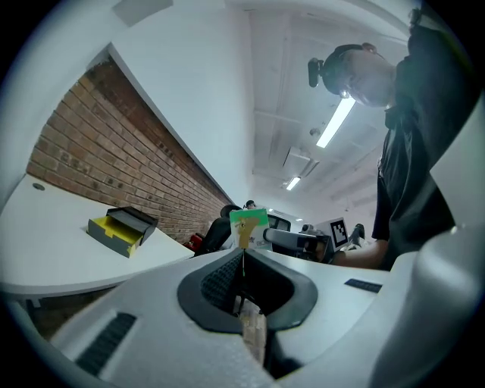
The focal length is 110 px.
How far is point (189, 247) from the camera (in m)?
1.516
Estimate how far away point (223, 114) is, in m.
1.228
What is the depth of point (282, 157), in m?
3.322
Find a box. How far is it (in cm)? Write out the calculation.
Pixel: (248, 224)
Opposite edges: (231, 232), (265, 229)
Size in the image = sqrt((265 - 231)^2 + (232 - 229)^2) = 34 px
Actual size: about 6.9 cm
Distance = focal length * actual size / size in the image = 110 * 6.9 / 34 = 22.3 cm
